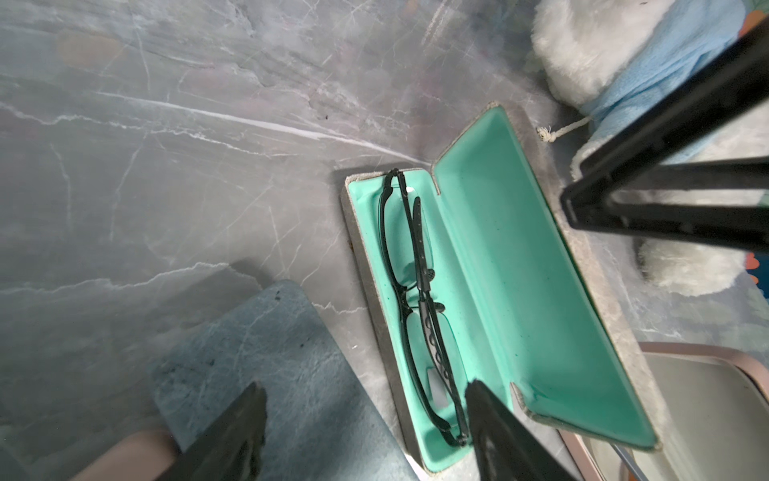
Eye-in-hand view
the teal case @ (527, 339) depth along approach from fingertips: 50 millimeters
side shift to align with the teal case: right: 86 millimeters
